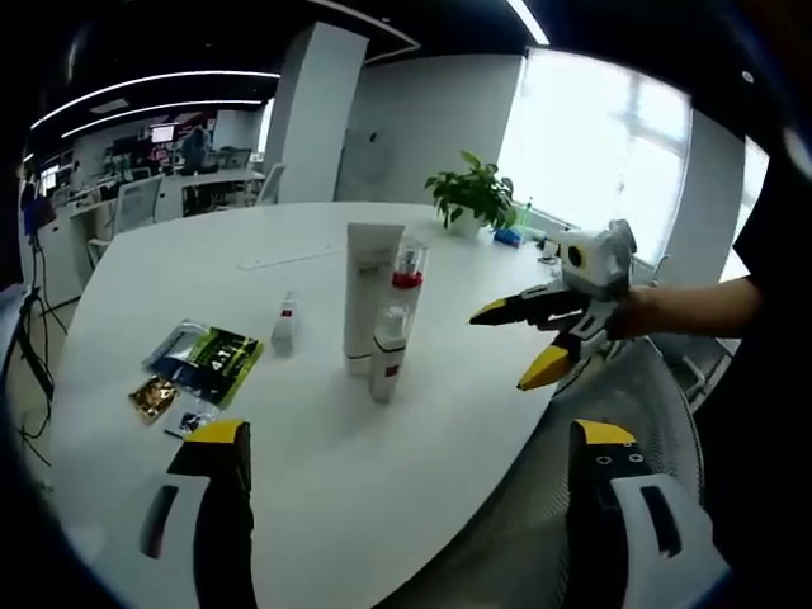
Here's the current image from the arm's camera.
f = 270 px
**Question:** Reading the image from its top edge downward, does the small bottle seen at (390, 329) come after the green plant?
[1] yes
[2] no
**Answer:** 1

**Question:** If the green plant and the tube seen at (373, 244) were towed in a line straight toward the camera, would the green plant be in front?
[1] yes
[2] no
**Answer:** 2

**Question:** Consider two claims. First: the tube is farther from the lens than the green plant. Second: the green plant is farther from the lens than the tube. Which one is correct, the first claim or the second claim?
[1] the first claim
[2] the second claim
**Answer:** 2

